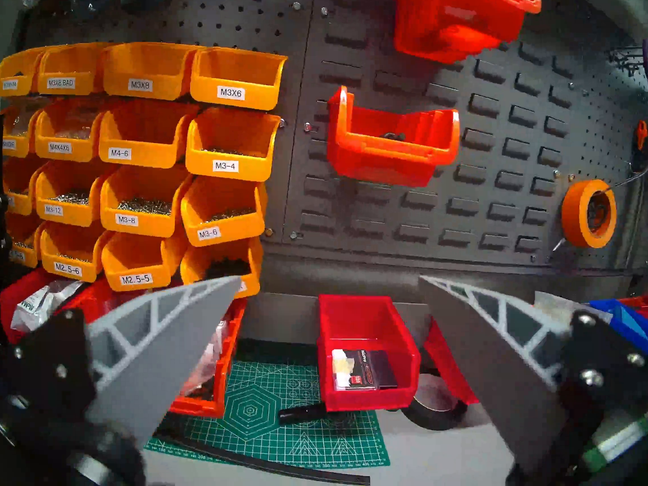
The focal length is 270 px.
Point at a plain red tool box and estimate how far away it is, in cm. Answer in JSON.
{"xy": [359, 316], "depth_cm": 39.4}
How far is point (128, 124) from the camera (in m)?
0.30
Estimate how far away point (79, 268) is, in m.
0.29
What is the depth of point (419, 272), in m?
0.43
